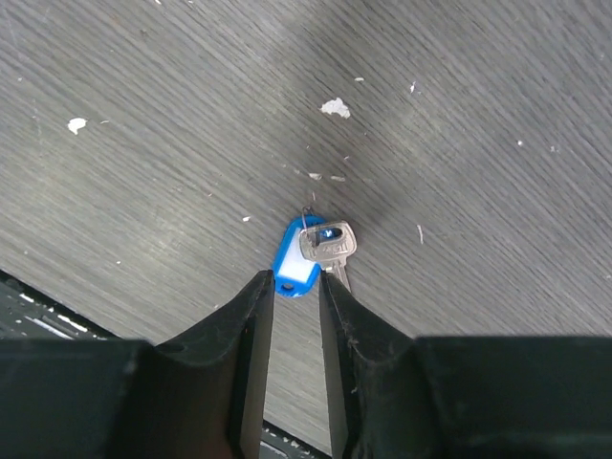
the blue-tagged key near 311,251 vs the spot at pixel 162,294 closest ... the blue-tagged key near 311,251
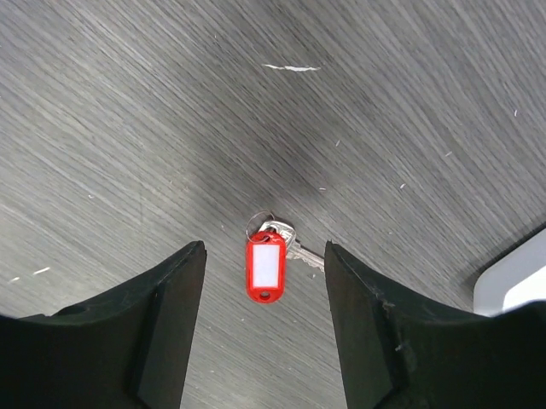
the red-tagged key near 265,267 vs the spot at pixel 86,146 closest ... the spot at pixel 86,146
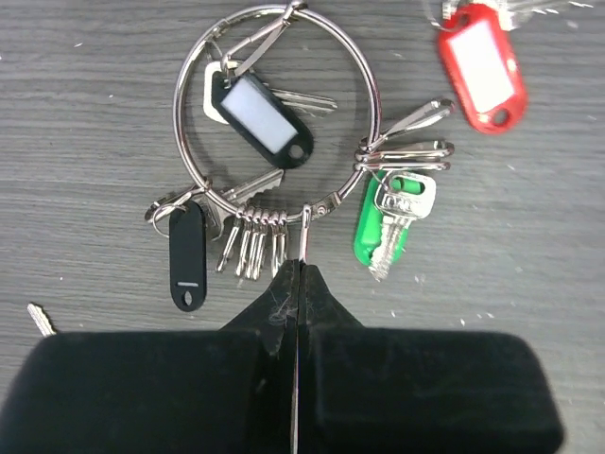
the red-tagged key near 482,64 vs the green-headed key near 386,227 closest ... the red-tagged key
